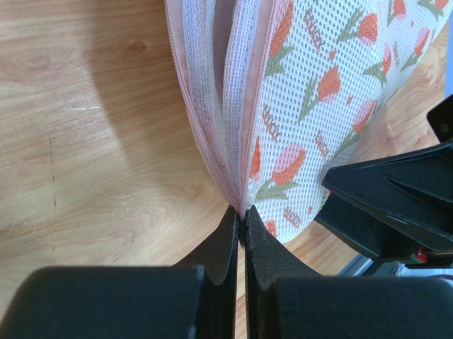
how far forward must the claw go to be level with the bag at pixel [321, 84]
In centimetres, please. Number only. 6.5
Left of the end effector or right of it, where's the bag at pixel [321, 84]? right
